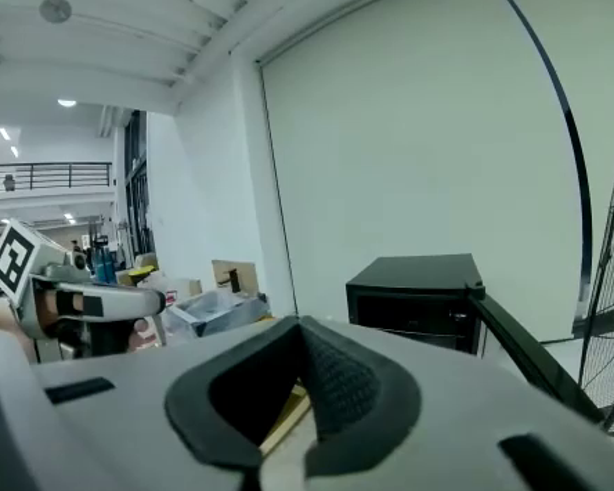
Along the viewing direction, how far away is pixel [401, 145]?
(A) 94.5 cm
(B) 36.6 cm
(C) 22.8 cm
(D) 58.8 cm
A
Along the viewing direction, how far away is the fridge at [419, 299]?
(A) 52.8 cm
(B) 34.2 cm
A
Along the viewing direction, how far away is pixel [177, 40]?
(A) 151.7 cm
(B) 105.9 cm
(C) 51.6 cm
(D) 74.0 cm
B
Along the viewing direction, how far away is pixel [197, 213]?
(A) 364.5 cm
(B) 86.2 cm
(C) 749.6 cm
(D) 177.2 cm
D
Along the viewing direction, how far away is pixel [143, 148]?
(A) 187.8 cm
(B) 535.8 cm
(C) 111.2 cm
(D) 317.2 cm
D
